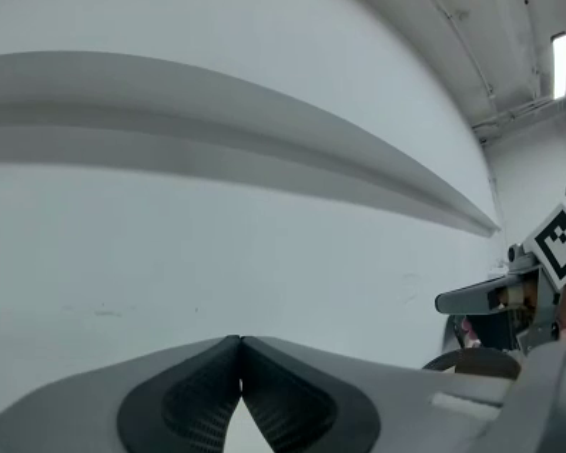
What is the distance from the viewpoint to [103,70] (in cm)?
27.0

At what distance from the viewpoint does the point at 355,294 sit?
69.7 cm

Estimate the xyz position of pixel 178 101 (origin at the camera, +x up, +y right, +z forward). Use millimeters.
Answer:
(291, -227, 416)

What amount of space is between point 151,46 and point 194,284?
0.491 meters

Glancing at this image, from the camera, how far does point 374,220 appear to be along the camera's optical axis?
830 millimetres

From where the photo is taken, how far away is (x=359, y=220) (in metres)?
0.776

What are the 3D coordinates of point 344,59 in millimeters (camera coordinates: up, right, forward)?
(600, 242, 674)

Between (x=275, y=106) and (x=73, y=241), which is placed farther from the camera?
(x=275, y=106)

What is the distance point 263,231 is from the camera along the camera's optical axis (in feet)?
1.772

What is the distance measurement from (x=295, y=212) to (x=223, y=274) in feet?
0.885

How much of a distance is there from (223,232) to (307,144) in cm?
40.0

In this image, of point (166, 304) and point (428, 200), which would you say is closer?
point (166, 304)

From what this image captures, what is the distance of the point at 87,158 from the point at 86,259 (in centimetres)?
22.0

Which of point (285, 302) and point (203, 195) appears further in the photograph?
point (285, 302)

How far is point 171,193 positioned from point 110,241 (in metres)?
0.167

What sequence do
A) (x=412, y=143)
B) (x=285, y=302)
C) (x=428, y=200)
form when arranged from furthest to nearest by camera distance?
(x=428, y=200), (x=412, y=143), (x=285, y=302)

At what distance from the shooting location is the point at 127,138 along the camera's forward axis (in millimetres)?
388

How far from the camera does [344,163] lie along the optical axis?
793mm

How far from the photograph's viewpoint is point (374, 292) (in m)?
0.756

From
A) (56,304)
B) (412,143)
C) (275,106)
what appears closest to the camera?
(56,304)

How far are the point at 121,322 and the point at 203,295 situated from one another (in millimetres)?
178

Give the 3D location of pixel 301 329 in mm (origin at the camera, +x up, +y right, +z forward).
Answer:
(-278, 56, 552)

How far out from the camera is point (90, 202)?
12.89 inches
